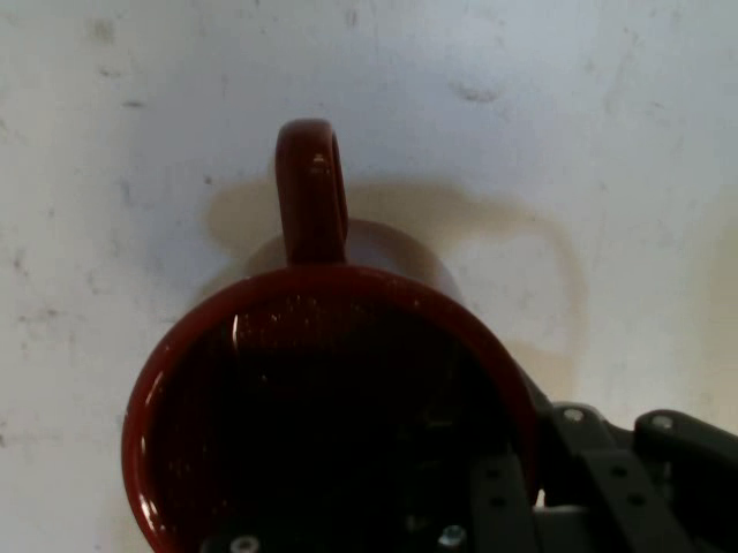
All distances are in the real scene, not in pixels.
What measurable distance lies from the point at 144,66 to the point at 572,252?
0.532 feet

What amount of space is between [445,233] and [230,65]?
0.094m

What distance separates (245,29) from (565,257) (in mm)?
137

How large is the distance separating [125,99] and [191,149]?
27mm

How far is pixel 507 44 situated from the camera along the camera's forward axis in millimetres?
235

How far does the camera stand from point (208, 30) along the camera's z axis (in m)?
0.235

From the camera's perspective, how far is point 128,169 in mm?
247

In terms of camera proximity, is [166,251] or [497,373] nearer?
[497,373]

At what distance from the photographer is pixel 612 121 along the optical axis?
24.0cm

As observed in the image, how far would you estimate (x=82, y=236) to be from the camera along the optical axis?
25.2 centimetres

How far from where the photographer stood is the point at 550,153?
0.243m

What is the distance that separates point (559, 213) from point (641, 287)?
41 mm

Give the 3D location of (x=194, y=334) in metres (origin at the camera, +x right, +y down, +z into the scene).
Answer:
(-0.037, 0.012, 0.147)

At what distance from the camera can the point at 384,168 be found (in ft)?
0.804

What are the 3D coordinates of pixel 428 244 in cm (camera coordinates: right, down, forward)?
(2.1, -1.1, 25.1)

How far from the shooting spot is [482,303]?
0.256 metres

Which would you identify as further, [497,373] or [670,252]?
[670,252]

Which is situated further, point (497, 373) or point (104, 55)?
point (104, 55)

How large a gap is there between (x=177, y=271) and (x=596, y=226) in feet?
0.498

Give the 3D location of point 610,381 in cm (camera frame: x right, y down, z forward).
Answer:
(9.0, 4.0, 26.2)

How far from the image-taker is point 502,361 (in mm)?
144
